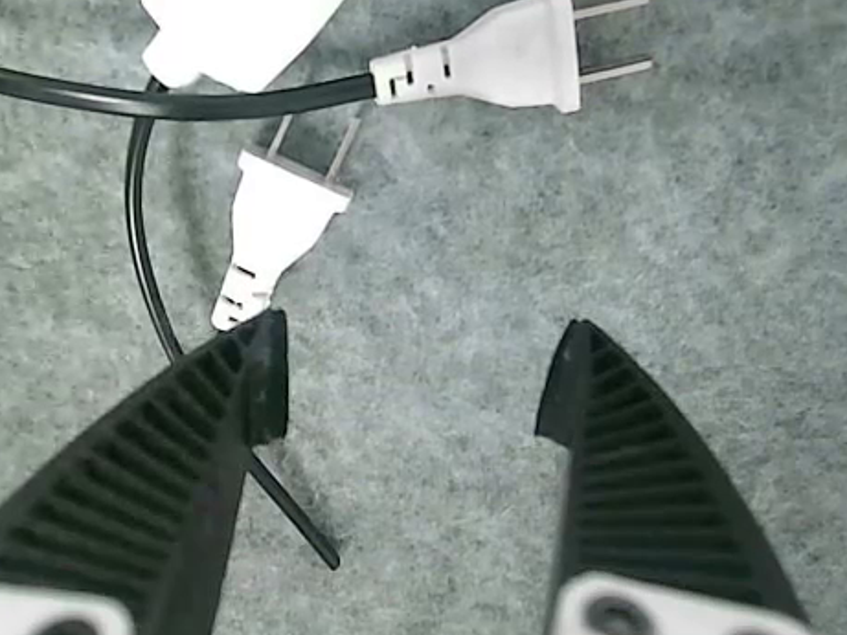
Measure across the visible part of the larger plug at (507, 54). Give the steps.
True size ≈ 2.0 cm
Edges: (505, 106), (510, 1)
Size in the image = √((510 − 505)² + (106 − 1)²) = 105 px
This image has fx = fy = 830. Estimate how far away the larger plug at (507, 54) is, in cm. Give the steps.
Depth = focal length × true size ÷ size in the image = 830 × 2.0 ÷ 105 = 15.8 cm
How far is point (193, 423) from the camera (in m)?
0.10
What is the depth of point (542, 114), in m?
0.17
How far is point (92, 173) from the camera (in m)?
0.18
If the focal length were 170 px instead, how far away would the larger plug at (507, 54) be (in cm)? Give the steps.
Depth = focal length × true size ÷ size in the image = 170 × 2.0 ÷ 105 = 3.2 cm
